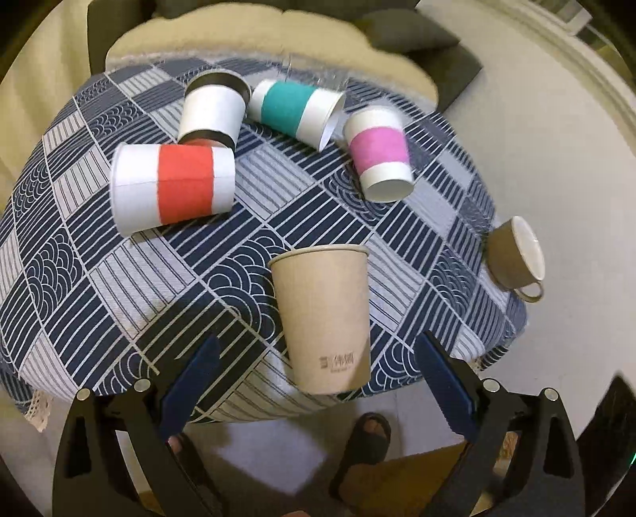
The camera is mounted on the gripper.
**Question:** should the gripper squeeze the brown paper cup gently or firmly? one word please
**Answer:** gently

**Question:** Find the distance between the plain brown paper cup seen at (323, 314) and the camera. Answer in a sentence.
**Answer:** Relative to the camera, the plain brown paper cup seen at (323, 314) sits at a depth of 137 mm.

**Question:** Estimate how far from the lens the brown ceramic mug seen at (514, 254) is. Answer in a sentence.
**Answer:** The range from the camera to the brown ceramic mug seen at (514, 254) is 243 mm.

**Question:** Give the depth of pixel (335, 422) relative to the camera. Answer in a sentence.
**Answer:** In camera coordinates, pixel (335, 422) has a depth of 552 mm.

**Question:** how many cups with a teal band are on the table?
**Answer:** there is one cup with a teal band.

**Question:** What depth does the camera see the patterned tablecloth seen at (119, 278) at? Answer in a sentence.
**Answer:** As far as I can tell, the patterned tablecloth seen at (119, 278) is 147 mm from the camera.

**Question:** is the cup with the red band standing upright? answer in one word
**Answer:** no

